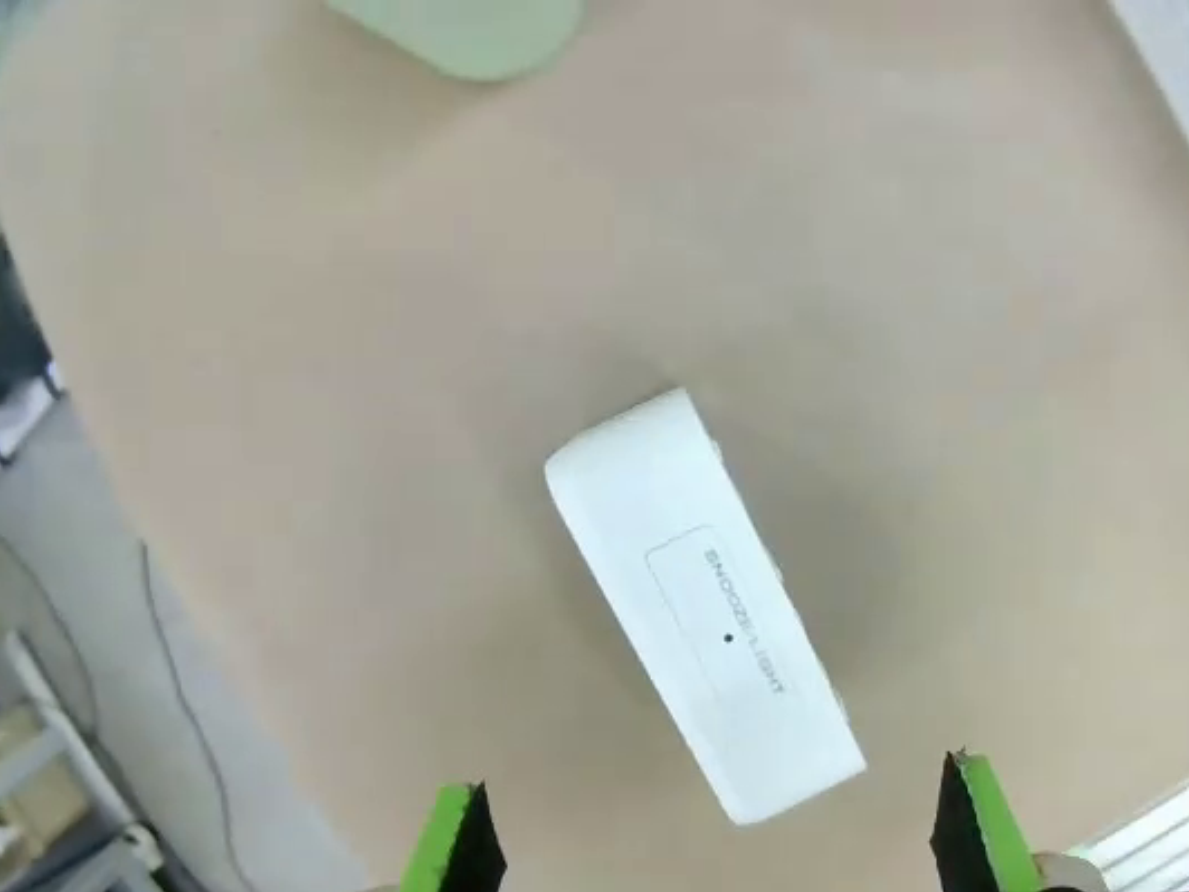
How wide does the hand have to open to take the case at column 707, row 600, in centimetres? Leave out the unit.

4.8

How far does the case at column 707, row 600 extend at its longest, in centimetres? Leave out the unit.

13.2

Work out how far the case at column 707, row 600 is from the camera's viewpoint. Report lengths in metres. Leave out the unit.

0.231

